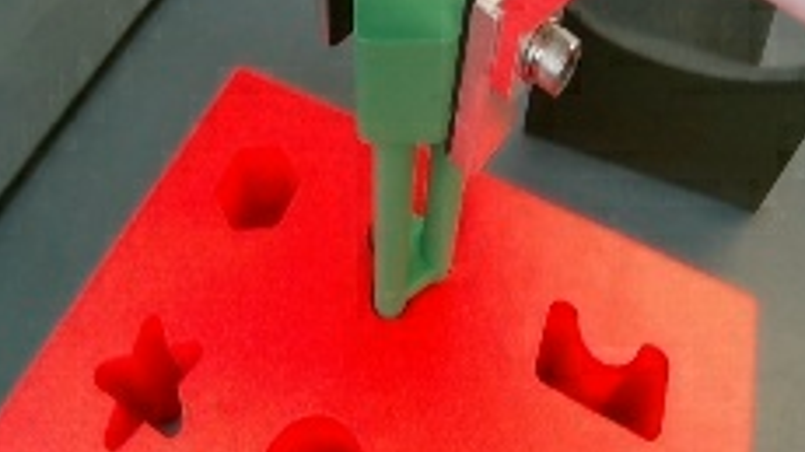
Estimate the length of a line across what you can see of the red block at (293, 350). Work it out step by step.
True span ≈ 24.5 cm
Opposite edges: (47, 350), (750, 350)
Span in the image = 750 - 47 = 703 px
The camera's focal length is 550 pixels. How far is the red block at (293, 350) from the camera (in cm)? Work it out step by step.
Distance = focal length * true span / span in the image = 550 * 24.5 / 703 = 19.2 cm
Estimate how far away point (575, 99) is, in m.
0.270
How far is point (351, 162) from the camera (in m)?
0.229
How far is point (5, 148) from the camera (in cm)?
29.8
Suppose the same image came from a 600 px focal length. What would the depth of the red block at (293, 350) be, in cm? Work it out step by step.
Distance = focal length * true span / span in the image = 600 * 24.5 / 703 = 20.9 cm
